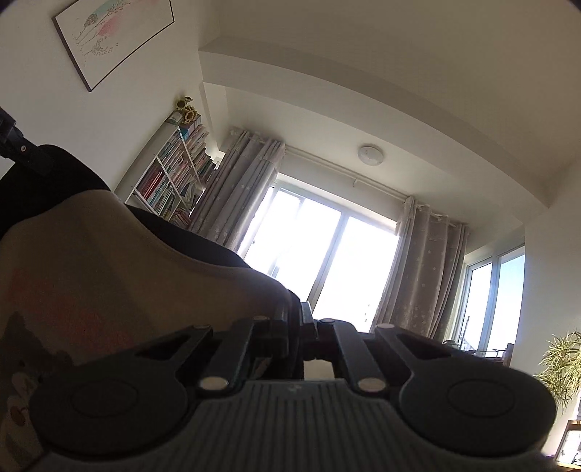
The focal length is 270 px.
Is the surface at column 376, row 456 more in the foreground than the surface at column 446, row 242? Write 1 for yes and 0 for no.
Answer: 1
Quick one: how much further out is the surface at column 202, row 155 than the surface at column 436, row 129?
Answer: 0.83 m.
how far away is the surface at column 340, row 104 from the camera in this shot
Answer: It's 1.62 m away.
